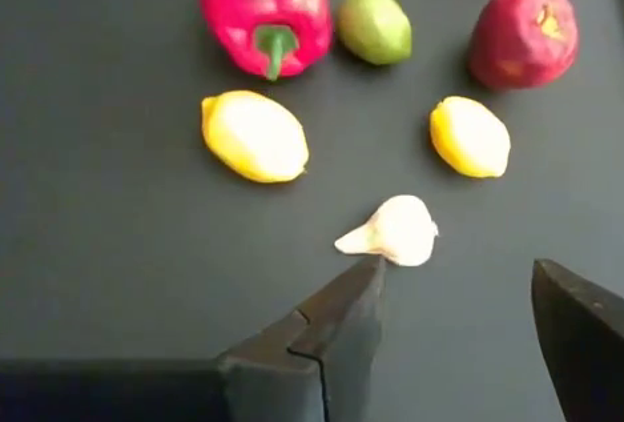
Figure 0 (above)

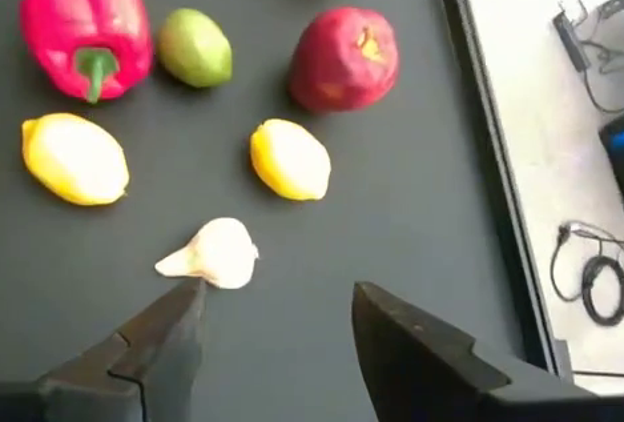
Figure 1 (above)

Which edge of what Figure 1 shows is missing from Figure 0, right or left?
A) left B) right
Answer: B
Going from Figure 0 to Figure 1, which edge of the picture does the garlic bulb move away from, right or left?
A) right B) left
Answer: A
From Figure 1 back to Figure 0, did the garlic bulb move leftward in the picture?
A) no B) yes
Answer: A
